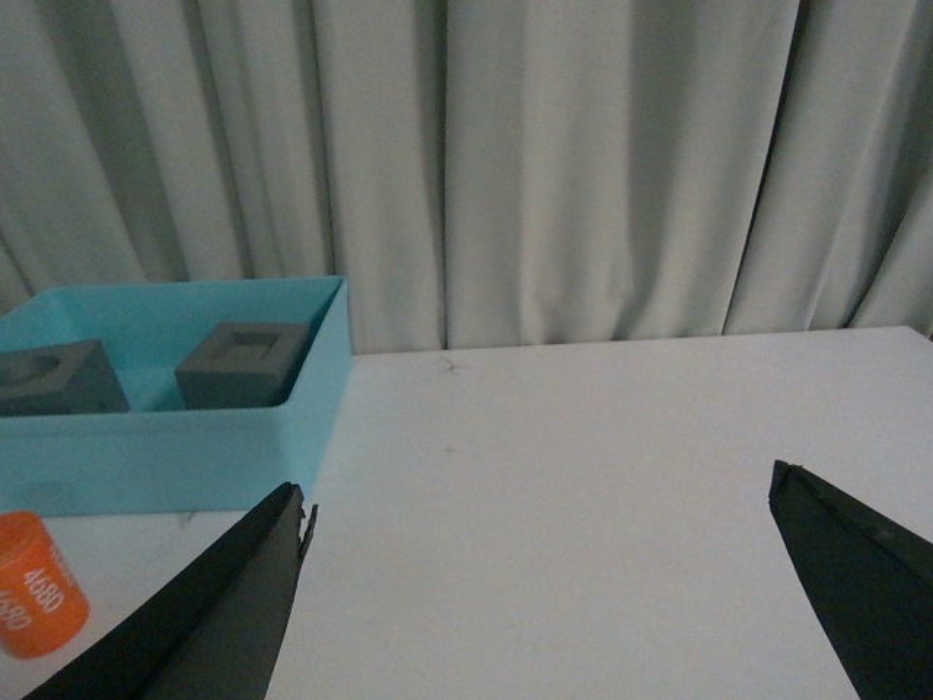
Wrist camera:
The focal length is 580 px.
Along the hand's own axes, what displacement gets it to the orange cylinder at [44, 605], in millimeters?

265 mm to the left, then 235 mm down, then 149 mm forward

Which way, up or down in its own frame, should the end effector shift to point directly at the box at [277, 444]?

down

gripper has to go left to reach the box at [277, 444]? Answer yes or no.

yes

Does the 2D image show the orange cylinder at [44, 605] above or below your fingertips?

below

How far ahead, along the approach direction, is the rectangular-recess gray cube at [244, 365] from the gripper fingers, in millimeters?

348 mm

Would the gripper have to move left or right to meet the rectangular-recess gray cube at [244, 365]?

left

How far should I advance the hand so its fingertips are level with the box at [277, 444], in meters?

0.254 m

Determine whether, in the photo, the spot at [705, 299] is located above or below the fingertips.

above

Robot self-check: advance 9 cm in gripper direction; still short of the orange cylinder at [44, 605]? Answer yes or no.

yes

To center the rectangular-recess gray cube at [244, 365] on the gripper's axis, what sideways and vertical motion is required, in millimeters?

200 mm to the left, then 184 mm down

